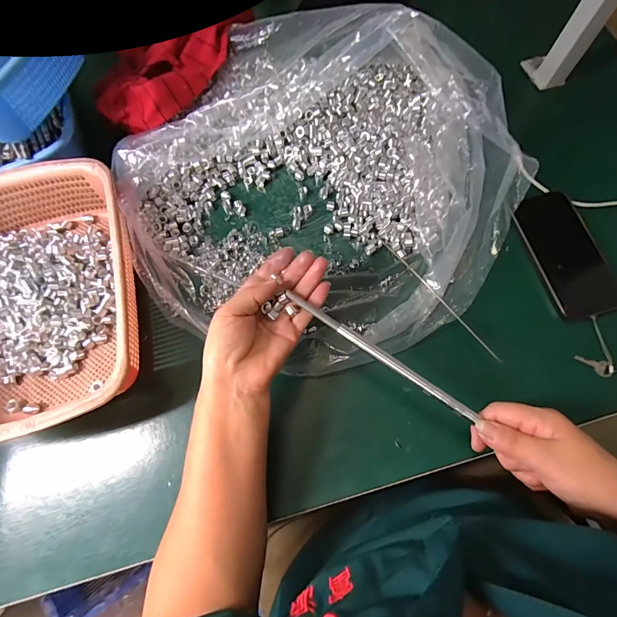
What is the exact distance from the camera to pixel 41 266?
1.341 feet

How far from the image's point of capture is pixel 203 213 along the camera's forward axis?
45.8 cm

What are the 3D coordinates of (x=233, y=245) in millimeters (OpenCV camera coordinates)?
(-94, -79, 441)

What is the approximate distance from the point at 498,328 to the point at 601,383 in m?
0.118

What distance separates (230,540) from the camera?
0.920 feet

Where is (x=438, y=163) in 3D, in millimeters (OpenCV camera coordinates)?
(164, -182, 435)

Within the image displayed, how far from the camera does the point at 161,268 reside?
0.416 m

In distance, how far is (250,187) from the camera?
476 millimetres

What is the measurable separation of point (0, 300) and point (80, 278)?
8.5 cm

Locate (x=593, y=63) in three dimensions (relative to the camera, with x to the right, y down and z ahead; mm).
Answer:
(392, -337, 473)

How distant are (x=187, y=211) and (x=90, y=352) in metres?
0.205

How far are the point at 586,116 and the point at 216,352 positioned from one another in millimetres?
611

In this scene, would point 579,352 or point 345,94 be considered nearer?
point 579,352

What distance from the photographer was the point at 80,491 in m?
0.359

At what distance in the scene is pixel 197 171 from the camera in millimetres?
460

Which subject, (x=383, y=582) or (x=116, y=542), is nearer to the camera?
(x=383, y=582)

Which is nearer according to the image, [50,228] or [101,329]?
[101,329]

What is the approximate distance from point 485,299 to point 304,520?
351 millimetres

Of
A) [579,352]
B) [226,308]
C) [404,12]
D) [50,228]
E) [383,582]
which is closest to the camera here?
[383,582]

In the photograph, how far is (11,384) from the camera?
388 millimetres

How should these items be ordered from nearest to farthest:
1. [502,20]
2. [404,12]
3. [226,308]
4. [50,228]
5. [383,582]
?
[383,582]
[226,308]
[404,12]
[50,228]
[502,20]

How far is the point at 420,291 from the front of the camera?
0.406 m

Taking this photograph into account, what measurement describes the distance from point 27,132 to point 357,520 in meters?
0.578
